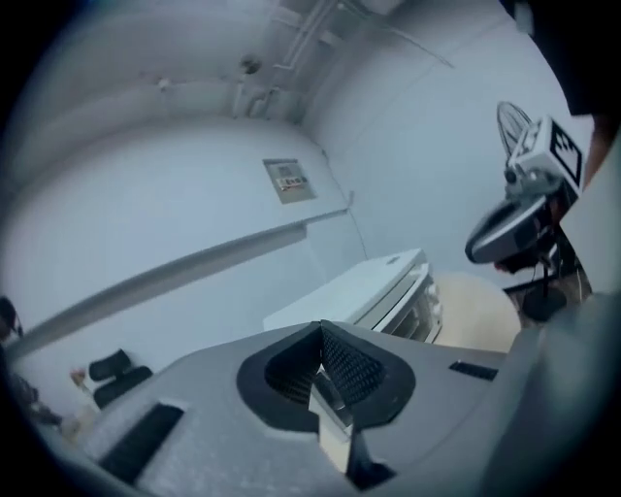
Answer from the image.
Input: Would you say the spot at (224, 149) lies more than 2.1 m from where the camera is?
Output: No
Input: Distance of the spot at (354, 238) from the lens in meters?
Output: 1.76
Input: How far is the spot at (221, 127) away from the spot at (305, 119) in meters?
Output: 1.26
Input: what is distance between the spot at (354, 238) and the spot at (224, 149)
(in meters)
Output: 1.75
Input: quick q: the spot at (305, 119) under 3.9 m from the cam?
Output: Yes
